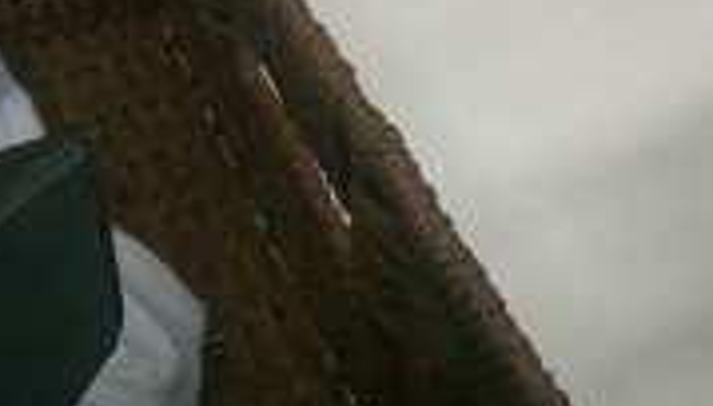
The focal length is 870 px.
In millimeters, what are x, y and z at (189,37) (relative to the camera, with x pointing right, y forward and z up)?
(-57, 302, 57)

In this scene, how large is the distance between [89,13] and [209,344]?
0.517 feet

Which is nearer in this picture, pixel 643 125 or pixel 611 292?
pixel 611 292

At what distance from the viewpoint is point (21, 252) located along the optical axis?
3.04 inches

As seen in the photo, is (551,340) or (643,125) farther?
(643,125)

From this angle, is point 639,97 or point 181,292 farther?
point 639,97

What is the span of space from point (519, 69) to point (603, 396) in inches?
5.37

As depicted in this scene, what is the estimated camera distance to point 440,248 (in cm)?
13.5

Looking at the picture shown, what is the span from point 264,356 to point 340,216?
6.8cm

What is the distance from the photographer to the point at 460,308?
13.1cm

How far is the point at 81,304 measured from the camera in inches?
3.38

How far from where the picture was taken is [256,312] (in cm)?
26.2

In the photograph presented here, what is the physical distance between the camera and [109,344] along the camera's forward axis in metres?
0.09

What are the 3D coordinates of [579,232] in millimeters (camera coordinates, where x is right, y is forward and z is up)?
(75, 283, -10)

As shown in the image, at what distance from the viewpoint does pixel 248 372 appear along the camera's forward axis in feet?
0.82

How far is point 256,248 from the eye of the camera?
0.906 feet

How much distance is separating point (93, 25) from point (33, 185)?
0.28 meters
